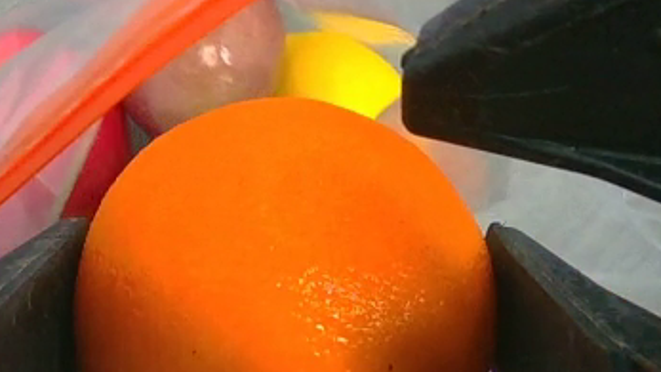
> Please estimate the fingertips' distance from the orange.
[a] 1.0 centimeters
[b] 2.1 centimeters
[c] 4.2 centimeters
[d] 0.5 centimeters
[c]
